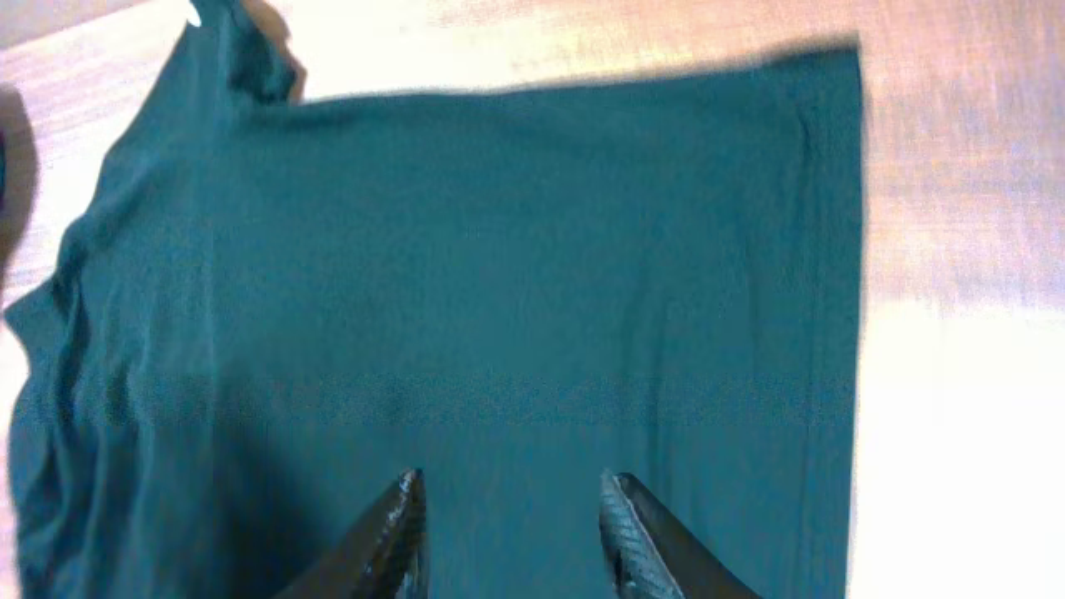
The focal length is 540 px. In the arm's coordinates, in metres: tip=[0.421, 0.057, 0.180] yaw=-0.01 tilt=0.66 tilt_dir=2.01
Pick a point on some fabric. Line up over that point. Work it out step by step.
Fabric: pixel (496, 290)
Going straight down, the gripper lands at: (650, 424)
Gap right in the picture ≈ -0.085 m
Gap up in the picture ≈ 0.073 m
Picture right, in the arm's axes = (cos(yaw), sin(yaw)) = (cos(-0.01), sin(-0.01)) = (1.000, -0.010)
Picture up, in the arm's axes = (-sin(yaw), cos(yaw)) = (0.010, 1.000)
Move = gap right × picture right + gap up × picture up = -0.085 × (1.000, -0.010) + 0.073 × (0.010, 1.000) = (-0.084, 0.074) m
Goal = tip + move = (0.421, 0.057) + (-0.084, 0.074) = (0.337, 0.131) m
Distance to move = √((-0.084)² + 0.074²) = 0.112 m
Lined up before moving (within 0.02 m)? 0.112 ≥ 0.02, so no
